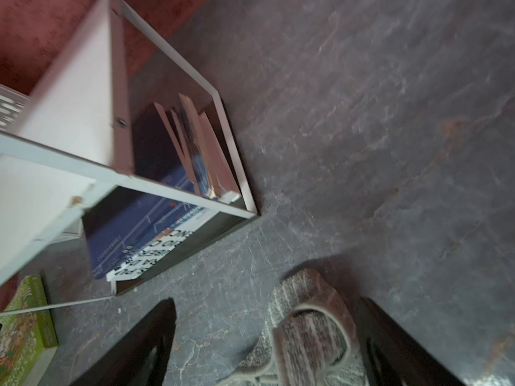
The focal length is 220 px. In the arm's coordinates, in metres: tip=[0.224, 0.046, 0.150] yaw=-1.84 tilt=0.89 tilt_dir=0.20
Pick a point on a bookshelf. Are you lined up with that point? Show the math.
Bookshelf: at (60, 100)
Going straight down, the gripper lands at: (332, 285)
Gap right in the image ≈ -0.199 m
Gap up in the image ≈ 0.155 m
Image right, in the arm's axes = (cos(yaw), sin(yaw)) = (cos(-1.84), sin(-1.84)) = (-0.266, -0.964)
Image up, in the arm's axes = (-sin(yaw), cos(yaw)) = (0.964, -0.266)
Move = gap right × image right + gap up × image up = -0.199 × (-0.266, -0.964) + 0.155 × (0.964, -0.266) = (0.202, 0.151) m
Goal = tip + move = (0.224, 0.046) + (0.202, 0.151) = (0.426, 0.197) m
Length of the move = √(0.202² + 0.151²) = 0.252 m
Lined up (within 0.02 m)? 0.252 ≥ 0.02, so no
